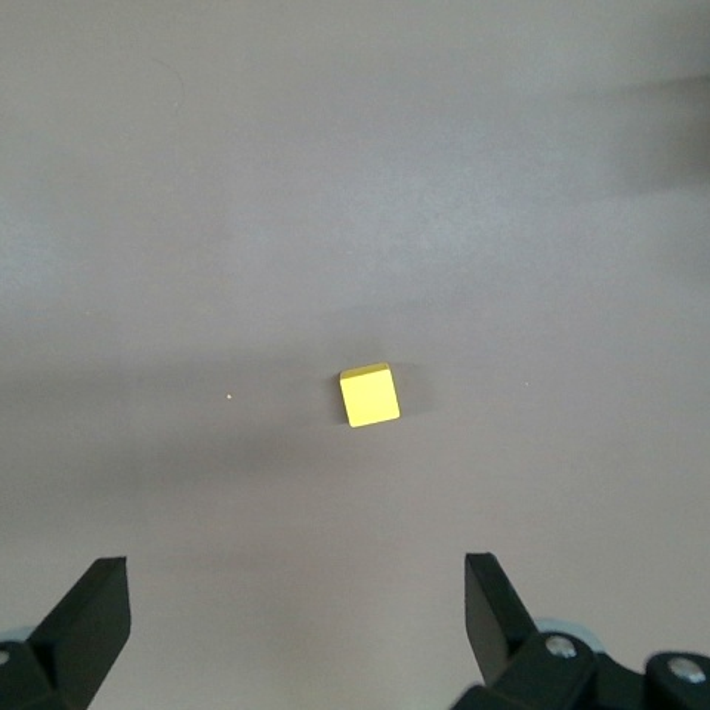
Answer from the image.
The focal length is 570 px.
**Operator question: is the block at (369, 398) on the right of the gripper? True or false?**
True.

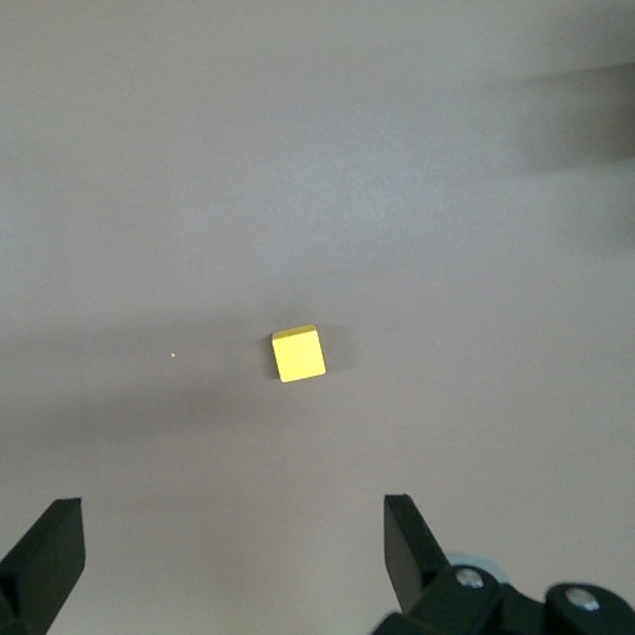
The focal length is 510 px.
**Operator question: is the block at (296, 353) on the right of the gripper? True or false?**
True.

